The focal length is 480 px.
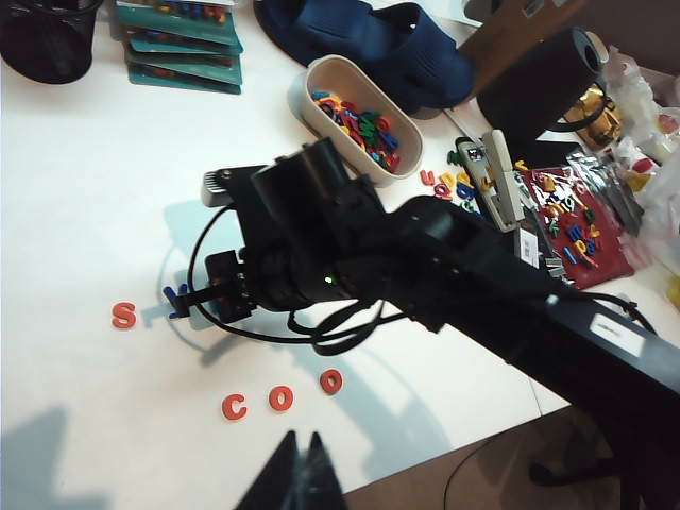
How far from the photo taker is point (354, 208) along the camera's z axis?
0.317m

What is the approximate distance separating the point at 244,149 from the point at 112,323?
0.254m

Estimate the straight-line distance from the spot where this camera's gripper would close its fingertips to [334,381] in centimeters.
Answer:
45.0

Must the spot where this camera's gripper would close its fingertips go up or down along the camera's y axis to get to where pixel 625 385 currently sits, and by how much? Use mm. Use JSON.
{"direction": "down", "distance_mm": 30}

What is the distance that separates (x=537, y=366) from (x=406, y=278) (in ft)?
0.287

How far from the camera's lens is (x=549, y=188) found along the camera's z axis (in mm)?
857

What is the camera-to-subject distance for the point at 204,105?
0.577 m

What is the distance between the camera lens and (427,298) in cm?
28.2

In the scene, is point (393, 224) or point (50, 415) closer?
point (393, 224)

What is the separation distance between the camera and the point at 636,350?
264mm

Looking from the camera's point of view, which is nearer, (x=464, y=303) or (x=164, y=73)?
(x=464, y=303)

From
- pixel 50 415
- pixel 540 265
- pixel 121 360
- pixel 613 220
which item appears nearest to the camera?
pixel 50 415

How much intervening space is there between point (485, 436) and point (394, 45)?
53.9 cm

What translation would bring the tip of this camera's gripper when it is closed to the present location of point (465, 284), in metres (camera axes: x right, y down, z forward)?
(0.077, -0.022, 0.183)

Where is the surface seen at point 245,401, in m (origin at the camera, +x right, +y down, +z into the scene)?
(-0.102, 0.144, 0.480)

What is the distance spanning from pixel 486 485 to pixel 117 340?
132.5 centimetres

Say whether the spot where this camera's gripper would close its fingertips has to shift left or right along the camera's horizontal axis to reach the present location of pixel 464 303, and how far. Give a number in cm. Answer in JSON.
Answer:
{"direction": "right", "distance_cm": 7.6}

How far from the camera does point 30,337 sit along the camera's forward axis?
0.409 metres

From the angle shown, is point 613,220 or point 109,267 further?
point 613,220

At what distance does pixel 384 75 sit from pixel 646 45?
28.79 inches

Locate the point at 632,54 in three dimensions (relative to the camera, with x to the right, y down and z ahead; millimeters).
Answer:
(627, -446, 1070)

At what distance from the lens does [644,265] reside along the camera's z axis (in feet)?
3.070

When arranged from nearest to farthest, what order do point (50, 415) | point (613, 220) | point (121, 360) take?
point (50, 415), point (121, 360), point (613, 220)

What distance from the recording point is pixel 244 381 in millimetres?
486

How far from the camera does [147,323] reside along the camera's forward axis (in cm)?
45.9

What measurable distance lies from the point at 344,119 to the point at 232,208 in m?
0.303

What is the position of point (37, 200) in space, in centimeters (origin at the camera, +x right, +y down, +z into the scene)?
(-28.8, -5.2, 44.9)
